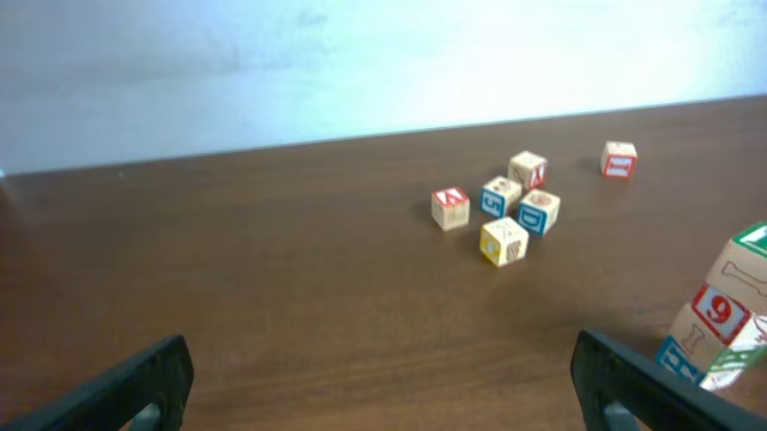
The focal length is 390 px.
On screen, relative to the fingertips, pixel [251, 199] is higher.
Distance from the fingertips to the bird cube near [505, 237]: 10.9 inches.
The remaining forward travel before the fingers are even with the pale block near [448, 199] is 11.9 inches.
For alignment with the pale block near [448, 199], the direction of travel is right.
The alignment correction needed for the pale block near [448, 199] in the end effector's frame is 2.6 inches to the right and 3.6 inches down.
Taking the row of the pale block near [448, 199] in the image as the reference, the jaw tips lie below it.
